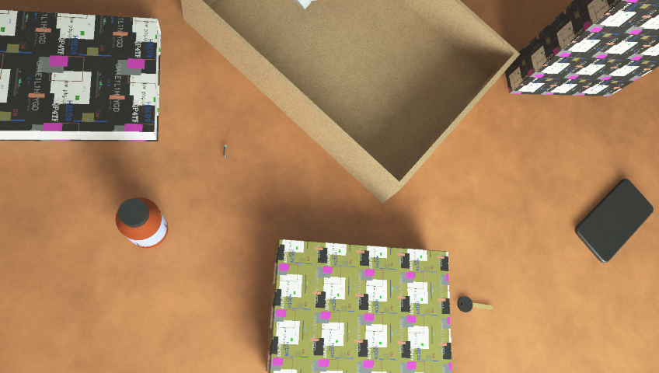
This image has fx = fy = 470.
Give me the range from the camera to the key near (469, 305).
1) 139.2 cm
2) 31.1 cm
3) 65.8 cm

3) 65.8 cm

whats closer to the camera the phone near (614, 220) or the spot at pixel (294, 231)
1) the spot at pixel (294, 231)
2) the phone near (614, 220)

1) the spot at pixel (294, 231)

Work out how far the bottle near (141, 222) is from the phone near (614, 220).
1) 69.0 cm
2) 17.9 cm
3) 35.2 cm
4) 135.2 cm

1) 69.0 cm

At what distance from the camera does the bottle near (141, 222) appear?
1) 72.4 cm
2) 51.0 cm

2) 51.0 cm

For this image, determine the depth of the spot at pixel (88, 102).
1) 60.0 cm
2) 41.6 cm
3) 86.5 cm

1) 60.0 cm

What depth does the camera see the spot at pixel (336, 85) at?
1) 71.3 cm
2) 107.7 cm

1) 71.3 cm

